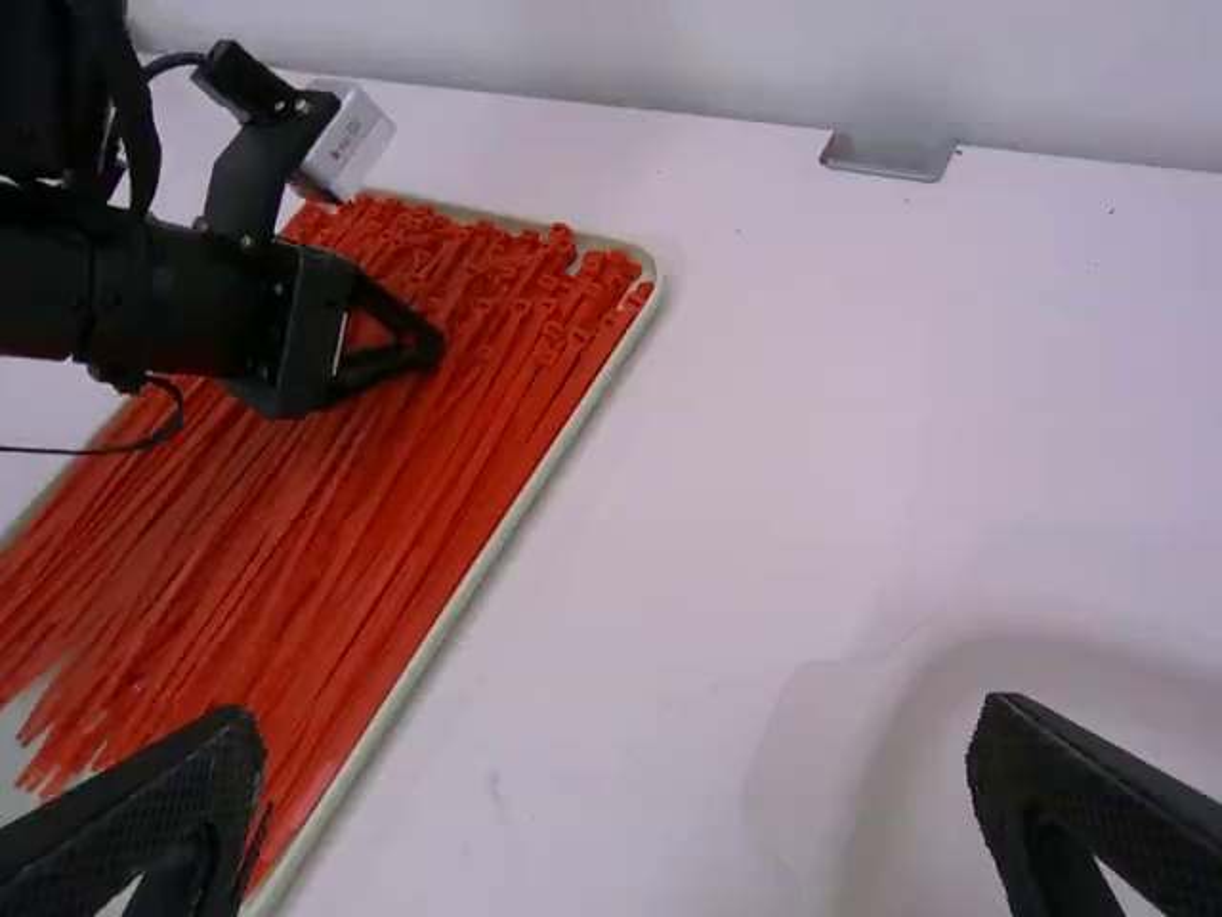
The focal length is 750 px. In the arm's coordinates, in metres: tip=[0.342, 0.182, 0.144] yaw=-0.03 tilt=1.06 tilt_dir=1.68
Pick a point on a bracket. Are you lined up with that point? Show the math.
Bracket: at (888, 157)
Spot straight below the gripper: (754, 873)
Offset right in the picture ≈ 0.109 m
Offset up in the picture ≈ 0.337 m
Picture right, in the arm's axes = (cos(yaw), sin(yaw)) = (cos(-0.03), sin(-0.03)) = (1.000, -0.030)
Picture up, in the arm's axes = (-sin(yaw), cos(yaw)) = (0.030, 1.000)
Move = offset right × picture right + offset up × picture up = 0.109 × (1.000, -0.030) + 0.337 × (0.030, 1.000) = (0.119, 0.334) m
Target = tip + move = (0.342, 0.182) + (0.119, 0.334) = (0.461, 0.516) m
Distance to move = √(0.119² + 0.334²) = 0.355 m
Lined up (within 0.02 m)? 0.355 ≥ 0.02, so no
